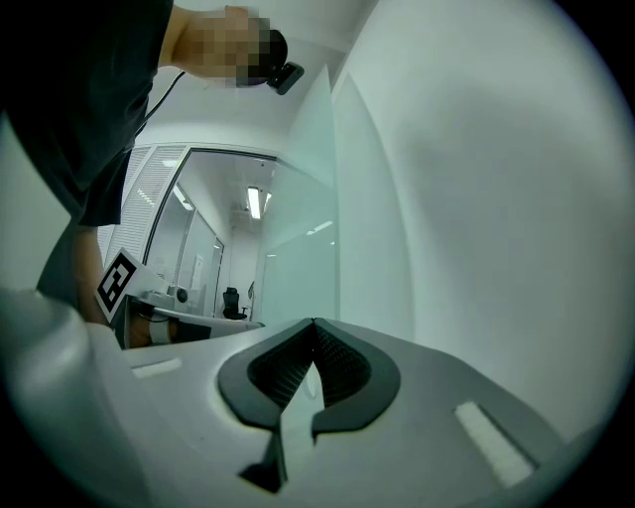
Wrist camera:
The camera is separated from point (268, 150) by 112.2 cm.
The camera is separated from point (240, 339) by 7.2 cm.
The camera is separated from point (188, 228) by 167.7 cm.
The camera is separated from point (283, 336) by 8.0 cm.
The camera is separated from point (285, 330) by 8.7 cm.
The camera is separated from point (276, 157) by 113.7 cm.
